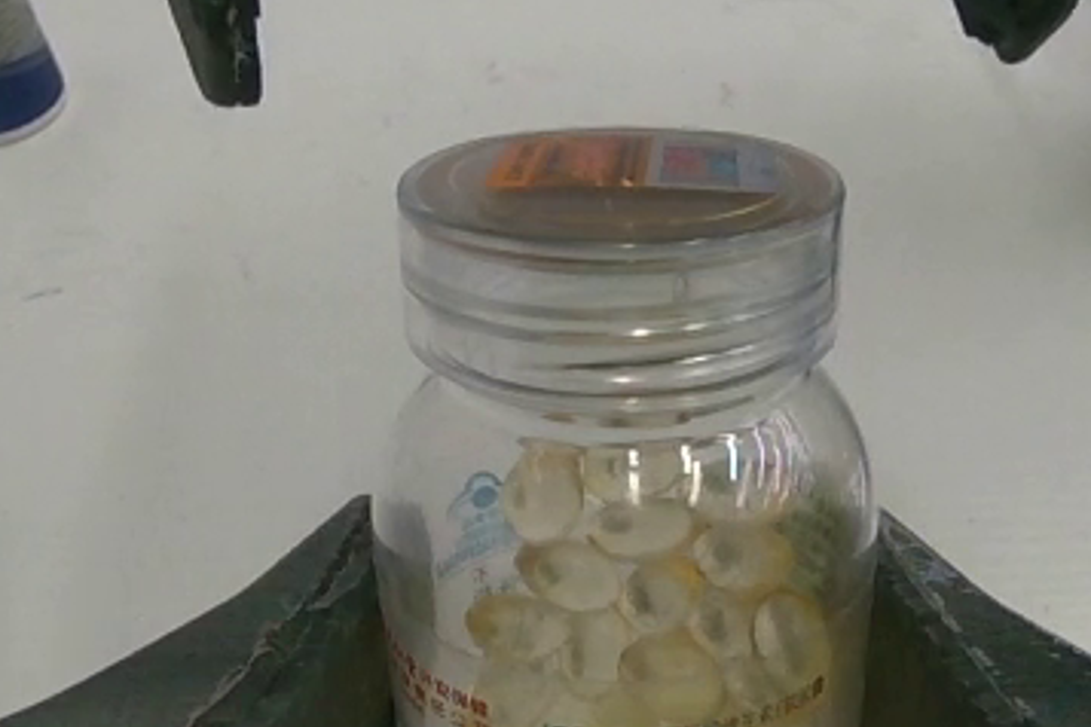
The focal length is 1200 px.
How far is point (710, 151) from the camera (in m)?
0.109
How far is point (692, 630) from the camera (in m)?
0.102
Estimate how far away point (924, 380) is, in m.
0.382
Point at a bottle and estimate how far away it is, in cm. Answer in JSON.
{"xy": [628, 511], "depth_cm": 9.8}
